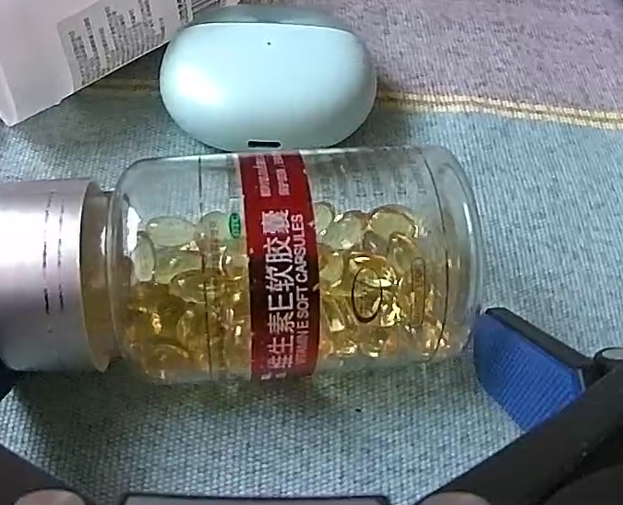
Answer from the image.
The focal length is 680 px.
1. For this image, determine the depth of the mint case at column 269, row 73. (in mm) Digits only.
173
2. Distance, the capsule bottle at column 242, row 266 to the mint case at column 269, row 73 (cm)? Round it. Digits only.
7
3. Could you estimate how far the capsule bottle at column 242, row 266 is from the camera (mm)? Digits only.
122
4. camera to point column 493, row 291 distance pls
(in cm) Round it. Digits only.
17
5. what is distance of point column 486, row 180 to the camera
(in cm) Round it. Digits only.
19
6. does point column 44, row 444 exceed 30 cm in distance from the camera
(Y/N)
N
